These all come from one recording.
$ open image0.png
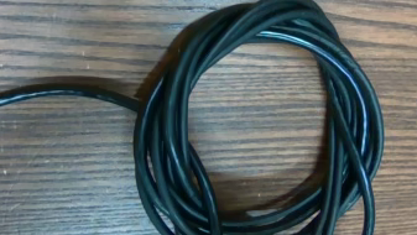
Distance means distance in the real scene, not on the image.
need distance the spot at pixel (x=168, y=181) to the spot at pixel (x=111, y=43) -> 2.3 inches
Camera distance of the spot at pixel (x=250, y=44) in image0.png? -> 6.9 inches
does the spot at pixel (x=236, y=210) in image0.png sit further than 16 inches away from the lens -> no
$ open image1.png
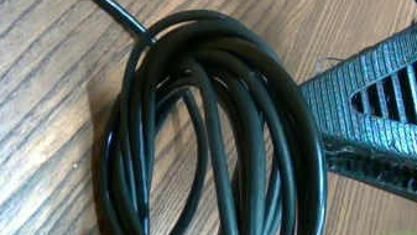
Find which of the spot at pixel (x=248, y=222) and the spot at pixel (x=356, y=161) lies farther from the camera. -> the spot at pixel (x=356, y=161)
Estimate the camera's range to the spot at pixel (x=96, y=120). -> 6.6 inches
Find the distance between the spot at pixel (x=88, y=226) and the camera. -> 6.1 inches
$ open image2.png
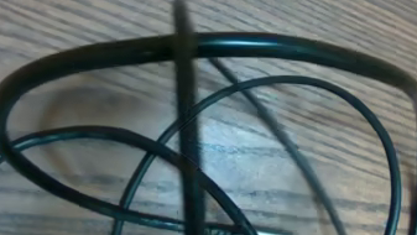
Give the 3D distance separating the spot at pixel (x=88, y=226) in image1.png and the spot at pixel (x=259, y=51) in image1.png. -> 3.9 inches
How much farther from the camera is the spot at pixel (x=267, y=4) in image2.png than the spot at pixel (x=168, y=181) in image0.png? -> 1.2 inches
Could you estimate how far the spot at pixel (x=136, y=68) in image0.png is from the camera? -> 6.7 inches
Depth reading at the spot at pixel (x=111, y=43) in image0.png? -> 6.6 inches
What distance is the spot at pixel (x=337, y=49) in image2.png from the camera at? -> 7.4 inches
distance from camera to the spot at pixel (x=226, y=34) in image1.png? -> 4.7 inches
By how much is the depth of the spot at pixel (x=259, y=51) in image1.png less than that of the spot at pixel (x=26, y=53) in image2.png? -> 2.4 inches
